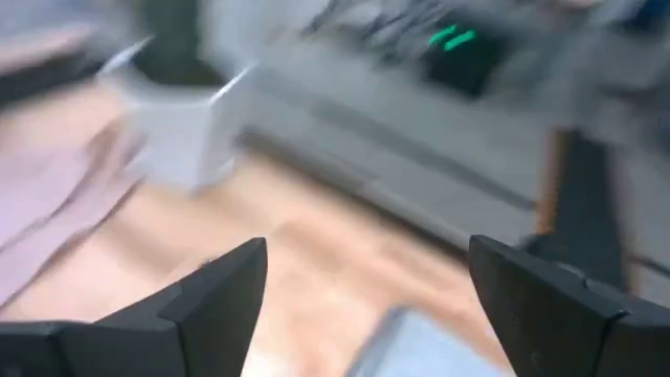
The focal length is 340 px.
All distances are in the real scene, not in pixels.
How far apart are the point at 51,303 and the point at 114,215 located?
0.373 ft

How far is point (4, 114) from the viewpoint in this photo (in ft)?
1.622

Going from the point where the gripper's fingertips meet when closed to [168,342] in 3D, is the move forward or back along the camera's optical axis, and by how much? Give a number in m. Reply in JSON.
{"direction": "back", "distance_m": 0.054}

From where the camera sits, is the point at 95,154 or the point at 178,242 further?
the point at 95,154

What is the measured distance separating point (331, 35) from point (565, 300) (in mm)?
2475

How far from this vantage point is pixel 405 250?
44.9 centimetres

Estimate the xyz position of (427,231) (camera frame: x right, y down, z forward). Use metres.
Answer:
(0.125, 0.055, 0.462)

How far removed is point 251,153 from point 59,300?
0.295 metres

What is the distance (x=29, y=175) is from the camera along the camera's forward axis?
0.410 metres

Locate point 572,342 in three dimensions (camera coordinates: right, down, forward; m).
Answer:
(0.046, 0.029, 0.065)

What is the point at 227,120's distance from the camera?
0.405m

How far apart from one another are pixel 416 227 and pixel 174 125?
32.7cm

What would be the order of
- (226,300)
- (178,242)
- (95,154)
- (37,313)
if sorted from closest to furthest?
(226,300)
(37,313)
(178,242)
(95,154)

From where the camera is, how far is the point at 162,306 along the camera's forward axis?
6.3 centimetres

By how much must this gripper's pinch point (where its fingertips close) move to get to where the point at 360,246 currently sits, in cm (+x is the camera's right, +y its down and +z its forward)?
(2.2, 5.3, 33.2)

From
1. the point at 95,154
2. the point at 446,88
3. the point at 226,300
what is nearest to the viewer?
the point at 226,300

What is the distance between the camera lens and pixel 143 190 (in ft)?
1.443

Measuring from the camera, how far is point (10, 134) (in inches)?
18.45

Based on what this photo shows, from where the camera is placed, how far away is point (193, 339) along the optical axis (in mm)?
62

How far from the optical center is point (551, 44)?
6.434 ft

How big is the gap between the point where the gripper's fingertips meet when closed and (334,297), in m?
0.292

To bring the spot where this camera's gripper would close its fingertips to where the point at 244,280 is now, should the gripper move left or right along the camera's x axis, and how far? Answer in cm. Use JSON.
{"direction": "left", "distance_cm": 3.3}

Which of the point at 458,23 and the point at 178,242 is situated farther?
the point at 458,23

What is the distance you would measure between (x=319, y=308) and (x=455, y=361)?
5.86 inches

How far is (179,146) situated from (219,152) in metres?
0.049

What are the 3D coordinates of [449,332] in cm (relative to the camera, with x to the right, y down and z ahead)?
(12.7, 15.7, 37.7)
